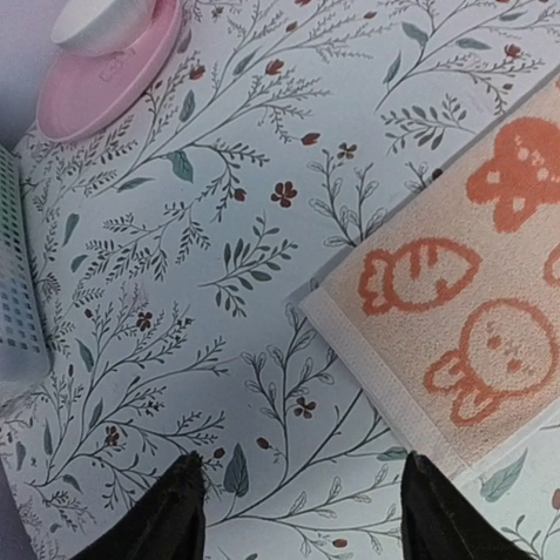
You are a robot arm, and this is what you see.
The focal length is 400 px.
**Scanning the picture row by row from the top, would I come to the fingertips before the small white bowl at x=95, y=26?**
No.

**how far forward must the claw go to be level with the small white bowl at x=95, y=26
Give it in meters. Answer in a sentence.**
Only counting the approach direction, the small white bowl at x=95, y=26 is forward of the fingertip plane by 0.276 m.

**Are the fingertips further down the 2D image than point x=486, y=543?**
No.

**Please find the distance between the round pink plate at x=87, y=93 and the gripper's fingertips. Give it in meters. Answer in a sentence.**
The gap from the gripper tips to the round pink plate at x=87, y=93 is around 0.413 m.

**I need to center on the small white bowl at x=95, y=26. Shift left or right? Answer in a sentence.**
Relative to the end effector, the small white bowl at x=95, y=26 falls on the left.

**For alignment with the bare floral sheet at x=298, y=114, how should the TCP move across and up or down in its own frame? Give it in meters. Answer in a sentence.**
To line the gripper up with the bare floral sheet at x=298, y=114 in its own frame, it should move 0.003 m left and 0.074 m up.

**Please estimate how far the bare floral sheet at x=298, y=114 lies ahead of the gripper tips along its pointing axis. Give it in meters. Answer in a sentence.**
In the pointing direction, the distance still to close between the jaws and the bare floral sheet at x=298, y=114 is 0.205 m.

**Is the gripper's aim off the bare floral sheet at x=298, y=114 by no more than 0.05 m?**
no

